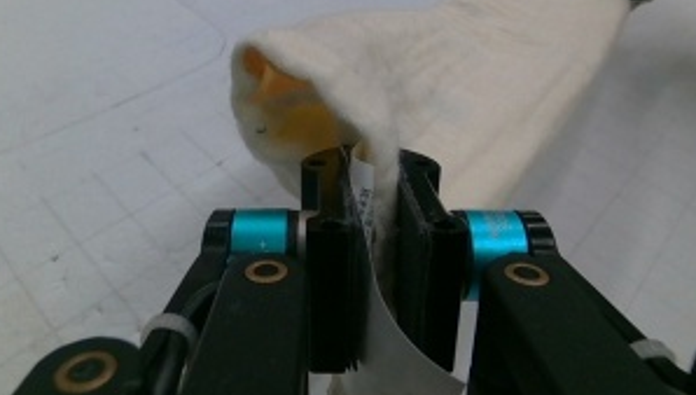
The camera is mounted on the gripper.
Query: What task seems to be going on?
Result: The gripper seems to be picking up or handling a cloth item by its edge or tag.
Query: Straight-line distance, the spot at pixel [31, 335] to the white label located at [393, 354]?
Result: 4.6 inches
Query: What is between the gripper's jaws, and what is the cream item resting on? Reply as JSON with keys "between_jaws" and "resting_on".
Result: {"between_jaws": "a white tag and the edge of the cream fabric", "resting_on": "a white surface with faint lines"}
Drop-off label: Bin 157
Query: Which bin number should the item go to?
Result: Bin 157
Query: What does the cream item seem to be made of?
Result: It seems to be made of soft fabric.
